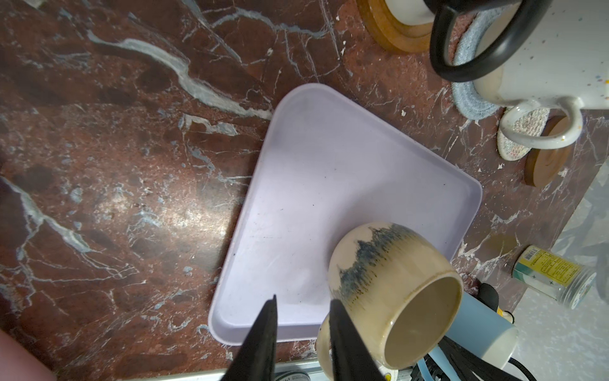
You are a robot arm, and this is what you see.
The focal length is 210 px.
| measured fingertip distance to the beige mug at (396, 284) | 8.7cm. |
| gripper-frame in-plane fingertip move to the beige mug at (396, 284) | Right by 6.6cm, down by 3.5cm. |
